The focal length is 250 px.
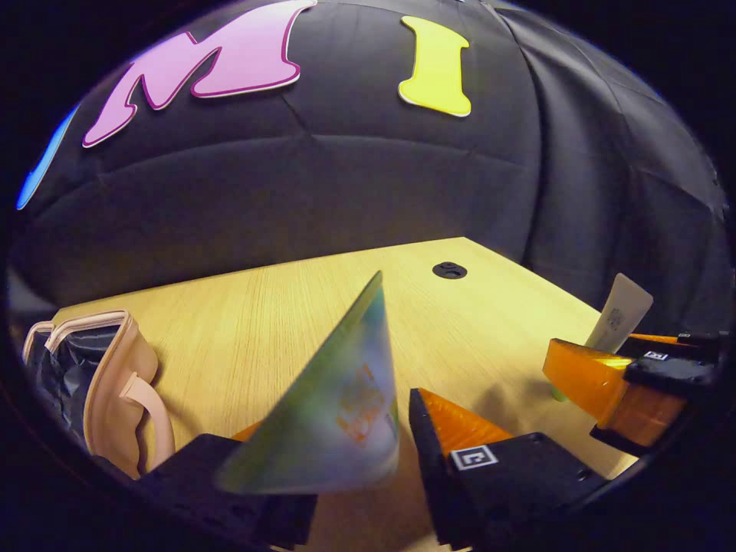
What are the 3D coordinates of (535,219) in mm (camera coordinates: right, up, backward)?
(412, 161, -489)

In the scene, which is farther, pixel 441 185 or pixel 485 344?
pixel 441 185

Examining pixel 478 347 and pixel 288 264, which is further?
pixel 288 264

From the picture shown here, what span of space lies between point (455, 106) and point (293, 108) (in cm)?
26.1

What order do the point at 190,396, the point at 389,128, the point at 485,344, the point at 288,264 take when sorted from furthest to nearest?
the point at 288,264, the point at 389,128, the point at 485,344, the point at 190,396

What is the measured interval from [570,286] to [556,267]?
0.07m

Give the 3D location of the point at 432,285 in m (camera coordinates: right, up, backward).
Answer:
(0.088, -0.015, -0.328)

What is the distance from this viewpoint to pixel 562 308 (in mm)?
253

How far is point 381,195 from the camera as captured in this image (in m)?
0.36

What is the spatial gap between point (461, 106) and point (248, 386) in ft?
1.74

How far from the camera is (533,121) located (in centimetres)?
35.2

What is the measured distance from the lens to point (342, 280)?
339 mm

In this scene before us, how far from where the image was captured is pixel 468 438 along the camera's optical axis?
7.1 centimetres

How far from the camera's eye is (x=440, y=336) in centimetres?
23.6

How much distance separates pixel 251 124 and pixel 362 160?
168 millimetres

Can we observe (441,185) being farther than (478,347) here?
Yes

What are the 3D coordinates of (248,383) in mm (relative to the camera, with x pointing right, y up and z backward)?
(-108, -110, -183)

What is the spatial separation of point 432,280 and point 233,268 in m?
0.31

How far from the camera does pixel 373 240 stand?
0.41m

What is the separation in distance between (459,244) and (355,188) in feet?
0.79

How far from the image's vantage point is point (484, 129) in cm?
33.8

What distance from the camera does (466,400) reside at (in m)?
0.16

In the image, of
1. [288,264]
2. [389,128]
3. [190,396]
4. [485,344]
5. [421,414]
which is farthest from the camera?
[288,264]
